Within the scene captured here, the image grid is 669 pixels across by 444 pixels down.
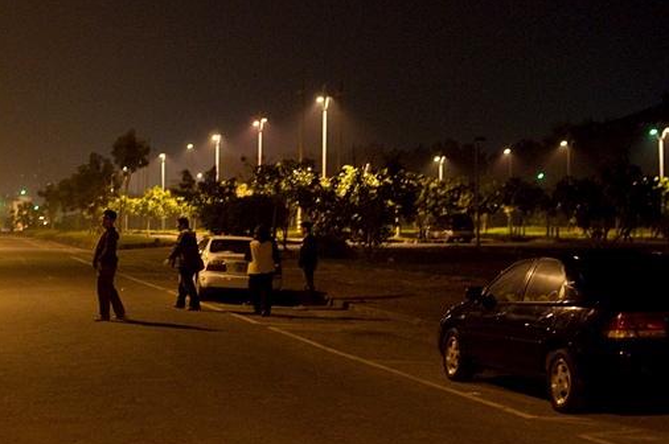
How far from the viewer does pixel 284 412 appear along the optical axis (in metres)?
10.1

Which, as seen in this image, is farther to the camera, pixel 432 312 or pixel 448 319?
pixel 432 312

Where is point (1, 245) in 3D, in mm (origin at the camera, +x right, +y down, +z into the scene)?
(-23877, 1665, 76240)

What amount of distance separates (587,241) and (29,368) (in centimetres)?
5218

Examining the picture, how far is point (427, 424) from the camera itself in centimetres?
970

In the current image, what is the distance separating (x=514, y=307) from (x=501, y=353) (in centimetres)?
54

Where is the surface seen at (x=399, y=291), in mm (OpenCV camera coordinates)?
(1619, 1718, 26510)

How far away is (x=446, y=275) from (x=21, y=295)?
11.7 m

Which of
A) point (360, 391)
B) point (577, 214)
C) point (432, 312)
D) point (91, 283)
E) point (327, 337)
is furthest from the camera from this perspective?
point (577, 214)

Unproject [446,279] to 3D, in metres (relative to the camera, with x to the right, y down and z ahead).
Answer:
(3.07, 1.58, 29.46)

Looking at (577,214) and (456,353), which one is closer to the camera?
(456,353)

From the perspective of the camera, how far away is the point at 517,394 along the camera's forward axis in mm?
11805

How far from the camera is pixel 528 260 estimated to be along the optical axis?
11.8 metres

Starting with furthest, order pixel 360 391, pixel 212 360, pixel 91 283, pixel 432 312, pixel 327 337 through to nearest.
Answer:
pixel 91 283 → pixel 432 312 → pixel 327 337 → pixel 212 360 → pixel 360 391

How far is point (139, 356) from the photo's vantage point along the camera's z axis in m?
14.2

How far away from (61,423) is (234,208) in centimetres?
3617

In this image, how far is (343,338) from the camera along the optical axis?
1718 cm

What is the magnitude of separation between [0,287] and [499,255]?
2326 cm

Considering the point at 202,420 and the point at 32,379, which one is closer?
the point at 202,420

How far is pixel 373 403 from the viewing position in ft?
35.4

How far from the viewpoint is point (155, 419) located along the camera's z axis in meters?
9.73

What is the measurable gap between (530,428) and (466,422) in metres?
0.60

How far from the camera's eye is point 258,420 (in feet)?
31.9
